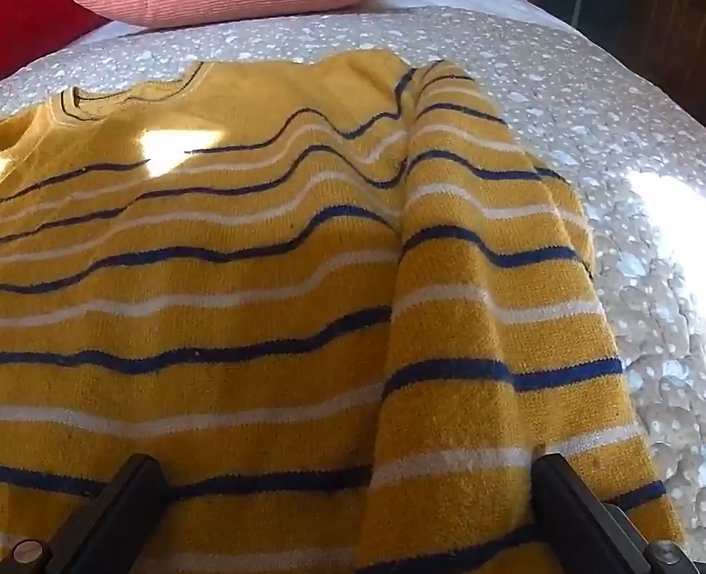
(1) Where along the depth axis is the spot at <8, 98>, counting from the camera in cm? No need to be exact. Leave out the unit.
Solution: 36
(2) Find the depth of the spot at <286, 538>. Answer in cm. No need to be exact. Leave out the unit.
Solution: 9
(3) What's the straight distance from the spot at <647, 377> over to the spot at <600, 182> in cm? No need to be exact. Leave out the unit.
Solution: 13
